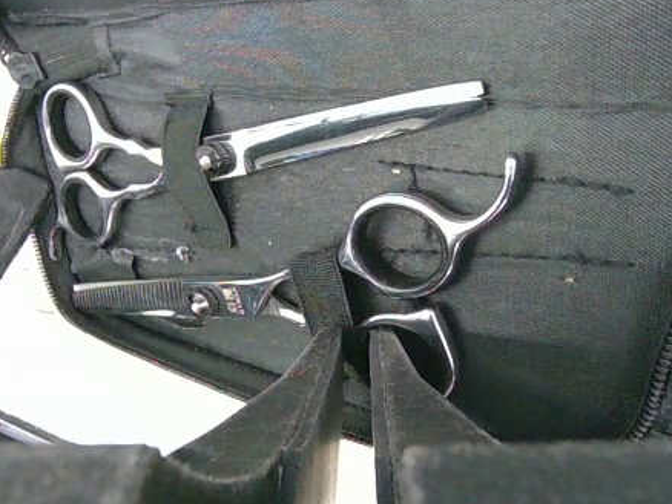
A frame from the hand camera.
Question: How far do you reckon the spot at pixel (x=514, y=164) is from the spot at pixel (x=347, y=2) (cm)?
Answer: 4.9

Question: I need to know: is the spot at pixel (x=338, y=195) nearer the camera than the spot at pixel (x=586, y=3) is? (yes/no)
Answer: No

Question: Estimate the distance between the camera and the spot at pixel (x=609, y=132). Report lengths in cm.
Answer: 10.4

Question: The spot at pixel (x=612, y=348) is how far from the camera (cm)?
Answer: 11.5

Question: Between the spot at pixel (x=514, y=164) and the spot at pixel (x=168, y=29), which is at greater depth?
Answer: spot at pixel (x=168, y=29)

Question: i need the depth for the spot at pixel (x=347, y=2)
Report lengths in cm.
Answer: 12.6

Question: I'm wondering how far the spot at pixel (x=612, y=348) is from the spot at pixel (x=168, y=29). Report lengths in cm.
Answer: 13.0

